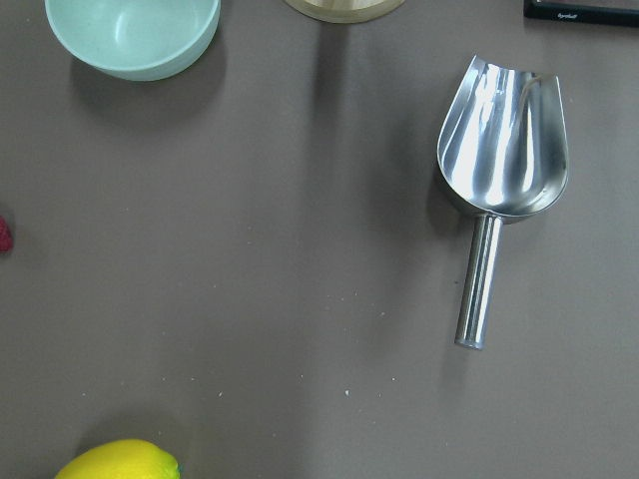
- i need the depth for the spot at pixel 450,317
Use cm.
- Roughly 36.1 cm.
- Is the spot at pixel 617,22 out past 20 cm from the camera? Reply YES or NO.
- YES
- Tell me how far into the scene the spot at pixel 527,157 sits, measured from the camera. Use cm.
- The depth is 35.4 cm.
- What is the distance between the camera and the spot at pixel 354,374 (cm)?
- It's roughly 35.6 cm from the lens.
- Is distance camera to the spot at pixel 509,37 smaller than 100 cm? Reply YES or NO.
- YES
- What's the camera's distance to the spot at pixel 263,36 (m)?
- Estimated at 0.401 m.
